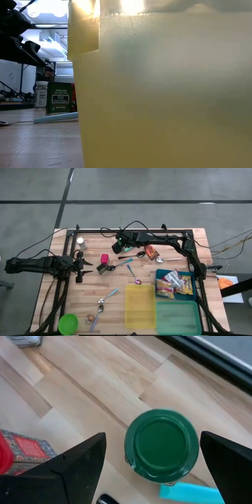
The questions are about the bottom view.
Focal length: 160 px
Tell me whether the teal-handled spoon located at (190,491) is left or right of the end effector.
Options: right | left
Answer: right
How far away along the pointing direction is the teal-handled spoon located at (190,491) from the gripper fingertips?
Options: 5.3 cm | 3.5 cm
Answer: 3.5 cm
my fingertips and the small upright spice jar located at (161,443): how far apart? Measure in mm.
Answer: 13 mm.
